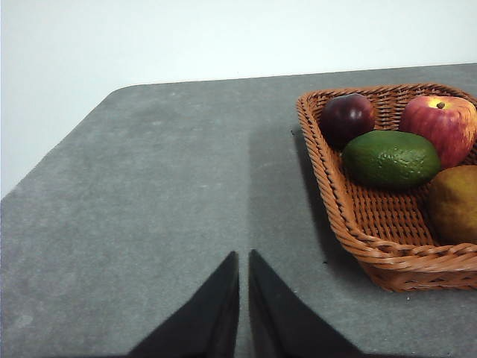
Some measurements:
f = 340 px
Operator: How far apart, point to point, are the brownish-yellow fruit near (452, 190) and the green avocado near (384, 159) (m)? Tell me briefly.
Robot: The distance is about 0.061 m.
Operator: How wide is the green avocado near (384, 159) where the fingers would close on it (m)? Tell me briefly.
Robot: 0.054 m or so.
